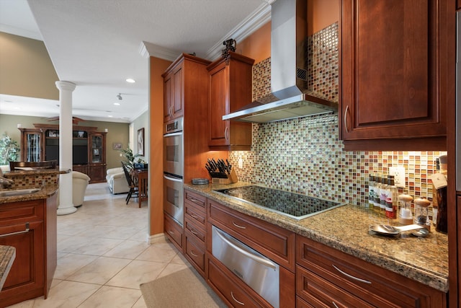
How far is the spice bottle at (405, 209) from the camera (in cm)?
108.4
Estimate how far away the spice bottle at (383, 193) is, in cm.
121.1
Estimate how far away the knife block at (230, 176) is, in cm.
239.6
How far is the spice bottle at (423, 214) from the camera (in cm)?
104.2
